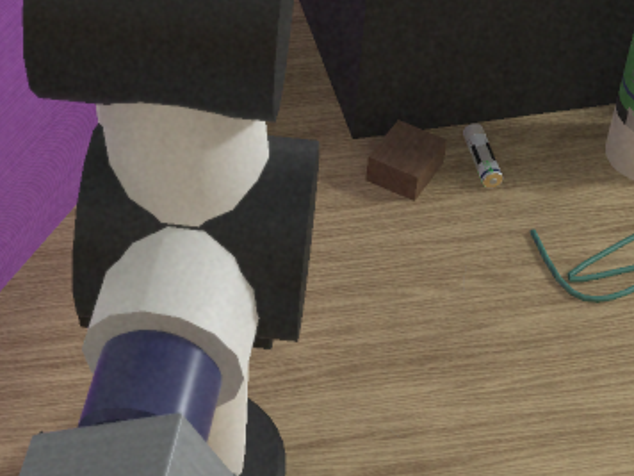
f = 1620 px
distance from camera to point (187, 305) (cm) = 61.0
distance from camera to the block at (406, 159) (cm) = 109.1
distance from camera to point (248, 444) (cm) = 90.8
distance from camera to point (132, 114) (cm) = 60.6
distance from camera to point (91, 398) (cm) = 60.1
